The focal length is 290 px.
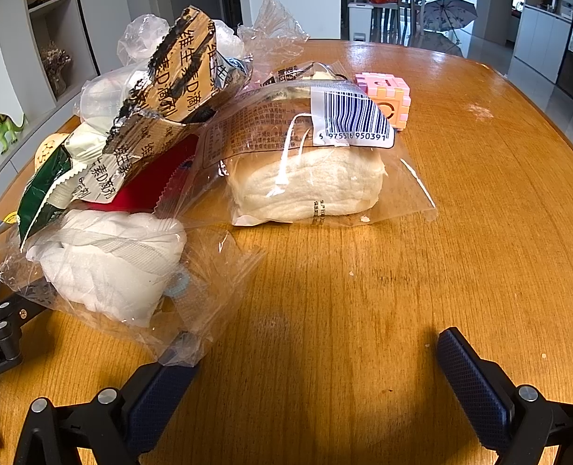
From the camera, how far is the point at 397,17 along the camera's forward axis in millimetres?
2246

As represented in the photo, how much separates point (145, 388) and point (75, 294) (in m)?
0.07

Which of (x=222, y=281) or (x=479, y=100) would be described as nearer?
(x=222, y=281)

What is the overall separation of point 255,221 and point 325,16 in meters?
2.53

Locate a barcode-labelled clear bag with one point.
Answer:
(318,172)

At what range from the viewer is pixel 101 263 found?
4.16 inches

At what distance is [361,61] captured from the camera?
333mm

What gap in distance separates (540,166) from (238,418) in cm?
27.9

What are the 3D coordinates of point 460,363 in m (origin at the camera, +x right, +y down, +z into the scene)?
(0.057, 0.043, 0.076)

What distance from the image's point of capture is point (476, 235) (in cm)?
13.2

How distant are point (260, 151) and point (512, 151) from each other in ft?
0.70

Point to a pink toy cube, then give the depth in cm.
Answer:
(386, 95), 18.5 cm

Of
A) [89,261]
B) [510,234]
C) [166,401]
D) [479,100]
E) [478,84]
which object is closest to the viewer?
[166,401]

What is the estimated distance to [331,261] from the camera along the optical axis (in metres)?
0.13

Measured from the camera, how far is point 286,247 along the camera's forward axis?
0.14 m

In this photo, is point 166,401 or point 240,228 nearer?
point 166,401

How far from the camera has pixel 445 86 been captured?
274 mm

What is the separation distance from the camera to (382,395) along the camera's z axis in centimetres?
9.0

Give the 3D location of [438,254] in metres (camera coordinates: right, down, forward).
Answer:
(0.074, 0.010, 0.127)
